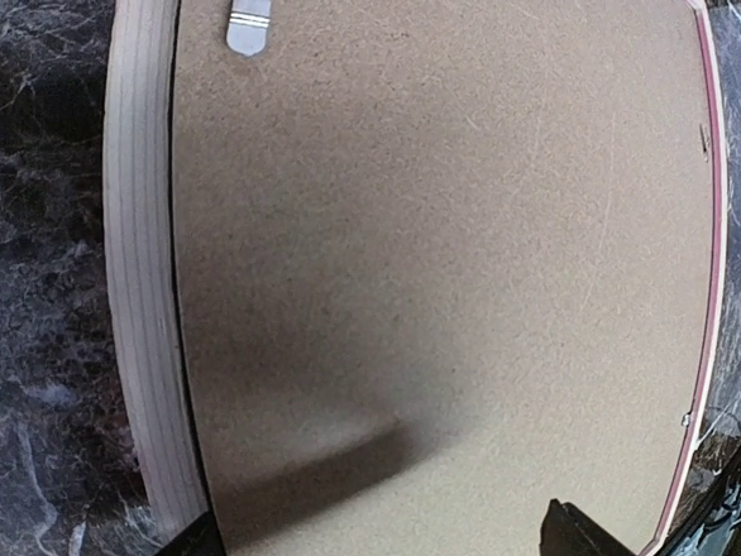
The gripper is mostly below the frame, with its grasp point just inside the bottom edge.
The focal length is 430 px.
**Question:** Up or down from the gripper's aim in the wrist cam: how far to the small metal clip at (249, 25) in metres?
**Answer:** up: 0.113

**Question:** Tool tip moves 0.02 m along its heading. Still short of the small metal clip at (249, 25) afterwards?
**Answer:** yes

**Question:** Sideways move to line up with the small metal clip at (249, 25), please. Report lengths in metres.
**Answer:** left: 0.033

